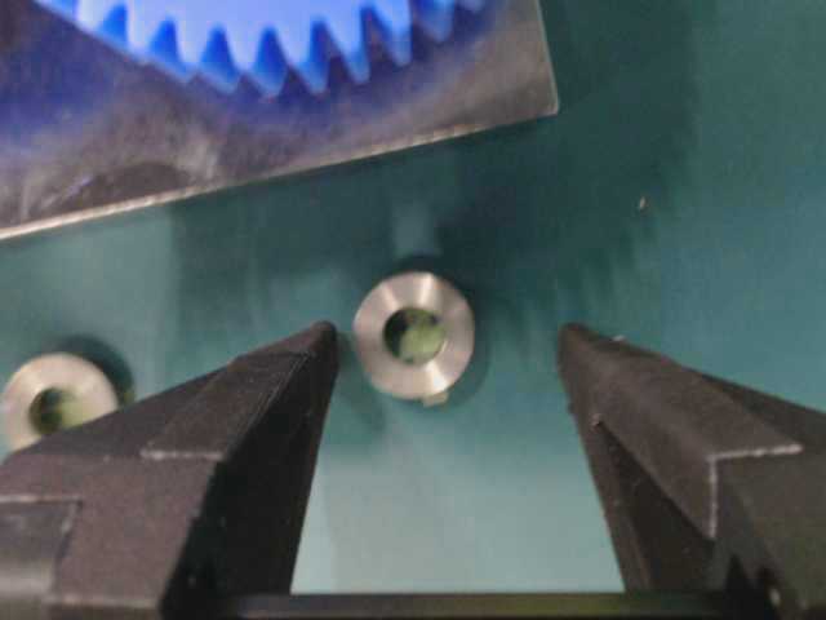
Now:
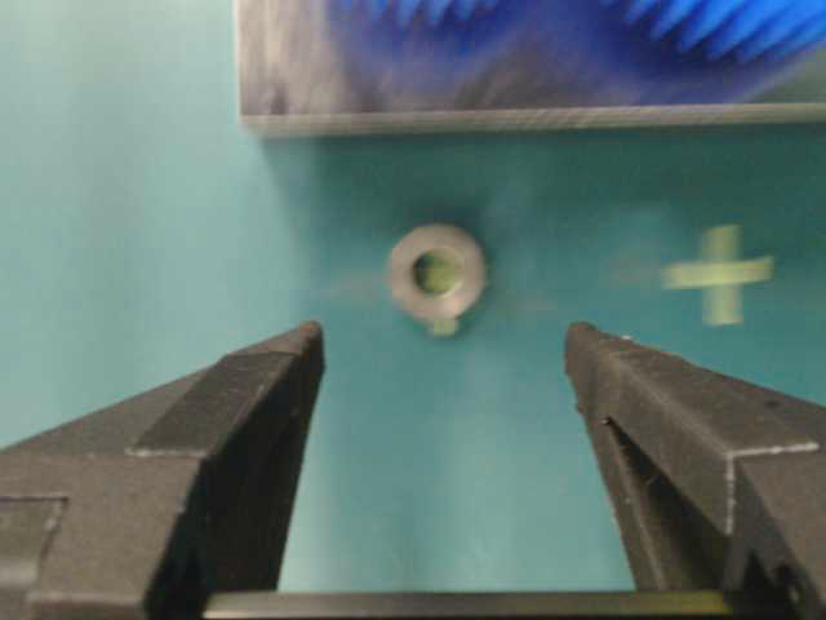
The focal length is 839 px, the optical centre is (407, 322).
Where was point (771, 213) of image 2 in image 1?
[466, 254]
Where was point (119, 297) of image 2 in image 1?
out of view
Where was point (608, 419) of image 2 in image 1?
on the gripper
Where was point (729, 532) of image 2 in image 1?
on the gripper
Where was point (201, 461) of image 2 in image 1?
on the gripper
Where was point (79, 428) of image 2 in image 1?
on the gripper
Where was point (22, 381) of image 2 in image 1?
out of view
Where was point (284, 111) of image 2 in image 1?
out of view
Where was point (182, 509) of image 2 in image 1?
on the gripper
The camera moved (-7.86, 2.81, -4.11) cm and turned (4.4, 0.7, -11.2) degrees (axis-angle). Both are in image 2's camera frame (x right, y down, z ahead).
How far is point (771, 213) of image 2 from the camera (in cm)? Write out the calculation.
Match in image 1: (466, 254)
Lens distortion: small
Corrected for the turn = (466, 254) rotated by (-4.4, -0.7, 11.2) degrees = (461, 330)
Shift in x = 461 - 771 = -310 px
Pixels from centre = 461 - 407 = 54 px
Depth = (focal length × move right - pixels from centre × move ahead) / shift = (839 × (-7.86) - 54 × (-4.11)) / (-310) = (-6594.54 - (-221.94)) / (-310) = -6372.6 / (-310) = 20.6 cm
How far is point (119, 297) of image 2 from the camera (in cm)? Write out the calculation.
Match in image 1: out of view, so can't triangulate
Estimated depth ≈ 20.7 cm
